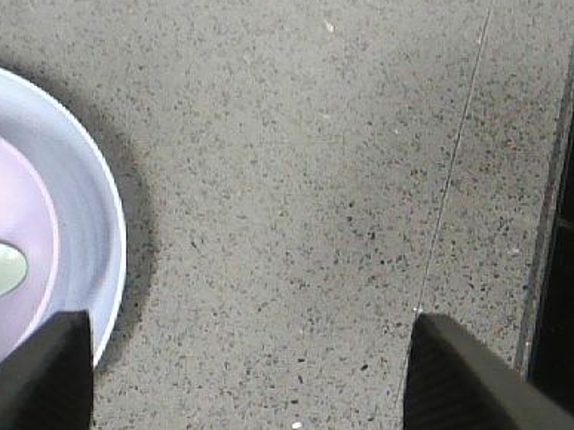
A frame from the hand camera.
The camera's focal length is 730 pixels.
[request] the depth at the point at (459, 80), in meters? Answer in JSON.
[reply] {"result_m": 0.445}
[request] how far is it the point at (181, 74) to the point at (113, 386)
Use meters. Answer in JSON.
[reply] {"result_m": 0.180}
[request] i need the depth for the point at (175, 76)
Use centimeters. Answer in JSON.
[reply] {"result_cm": 42.5}
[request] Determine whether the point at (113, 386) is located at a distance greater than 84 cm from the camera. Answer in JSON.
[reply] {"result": false}
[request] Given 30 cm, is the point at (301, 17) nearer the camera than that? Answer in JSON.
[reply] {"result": false}
